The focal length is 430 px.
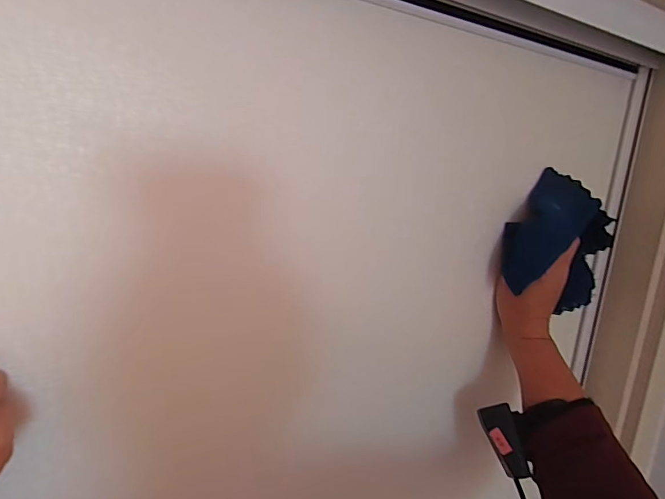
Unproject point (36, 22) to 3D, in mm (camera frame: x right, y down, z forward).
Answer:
(-173, -132, 254)

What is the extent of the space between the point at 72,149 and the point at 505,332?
0.430m

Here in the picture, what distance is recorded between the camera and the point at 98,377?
0.329 meters

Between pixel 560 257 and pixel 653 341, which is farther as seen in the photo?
pixel 653 341

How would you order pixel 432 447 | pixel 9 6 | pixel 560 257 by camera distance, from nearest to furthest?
1. pixel 9 6
2. pixel 560 257
3. pixel 432 447

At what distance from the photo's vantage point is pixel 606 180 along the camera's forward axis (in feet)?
1.734

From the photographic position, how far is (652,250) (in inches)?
19.72

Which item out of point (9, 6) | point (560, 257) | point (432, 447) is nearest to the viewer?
point (9, 6)

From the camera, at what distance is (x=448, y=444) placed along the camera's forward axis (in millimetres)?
475

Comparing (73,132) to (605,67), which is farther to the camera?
(605,67)

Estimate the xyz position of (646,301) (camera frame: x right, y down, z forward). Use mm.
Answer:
(386, 64, 516)

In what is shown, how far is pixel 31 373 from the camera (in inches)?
11.36

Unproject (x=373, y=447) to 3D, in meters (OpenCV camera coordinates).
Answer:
(0.049, 0.234, 0.497)

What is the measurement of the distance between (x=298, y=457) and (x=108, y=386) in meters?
0.248

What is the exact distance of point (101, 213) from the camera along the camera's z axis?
0.959 ft

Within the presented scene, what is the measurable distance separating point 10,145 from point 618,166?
0.602 meters

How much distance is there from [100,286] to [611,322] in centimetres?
58.2

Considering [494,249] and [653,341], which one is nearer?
[494,249]

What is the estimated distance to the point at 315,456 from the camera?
1.635 feet

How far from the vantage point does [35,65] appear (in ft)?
0.845

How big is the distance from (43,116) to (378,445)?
45.3cm

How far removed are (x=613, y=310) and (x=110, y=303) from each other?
0.574 meters

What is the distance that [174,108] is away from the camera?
0.972ft
